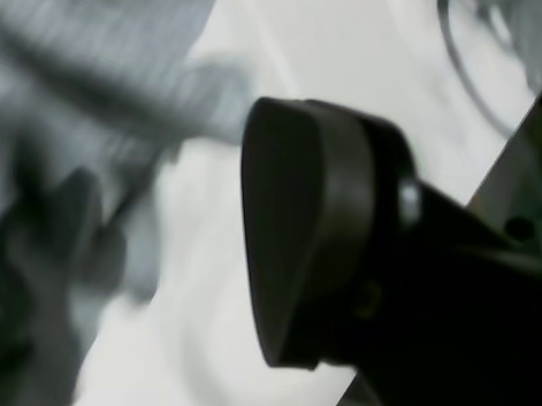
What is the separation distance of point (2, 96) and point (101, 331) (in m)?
0.092

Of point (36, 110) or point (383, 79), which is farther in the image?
point (383, 79)

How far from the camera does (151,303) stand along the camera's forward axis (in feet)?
0.784

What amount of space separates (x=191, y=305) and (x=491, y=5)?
0.290 m

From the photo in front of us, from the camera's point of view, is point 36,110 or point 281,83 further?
point 281,83

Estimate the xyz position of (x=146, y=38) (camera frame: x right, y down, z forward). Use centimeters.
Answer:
(-4.8, -6.5, 24.1)

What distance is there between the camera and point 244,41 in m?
0.288

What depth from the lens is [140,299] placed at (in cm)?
23.6

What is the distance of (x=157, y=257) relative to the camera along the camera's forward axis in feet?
0.794

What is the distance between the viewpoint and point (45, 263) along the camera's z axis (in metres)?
0.207

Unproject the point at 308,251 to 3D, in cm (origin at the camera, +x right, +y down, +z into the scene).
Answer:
(0.4, 0.6, 8.3)

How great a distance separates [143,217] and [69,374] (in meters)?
0.064

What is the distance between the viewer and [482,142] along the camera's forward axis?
1.375 ft

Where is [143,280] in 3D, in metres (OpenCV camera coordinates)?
(-0.049, 0.030, 0.237)

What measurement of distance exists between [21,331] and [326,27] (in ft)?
0.692

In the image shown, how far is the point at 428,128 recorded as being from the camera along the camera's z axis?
15.10 inches

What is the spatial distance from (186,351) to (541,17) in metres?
0.349

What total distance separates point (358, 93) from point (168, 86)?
0.124 metres

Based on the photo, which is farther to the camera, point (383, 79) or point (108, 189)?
point (383, 79)

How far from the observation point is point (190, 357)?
0.252 metres

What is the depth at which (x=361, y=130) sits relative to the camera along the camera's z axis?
0.275ft
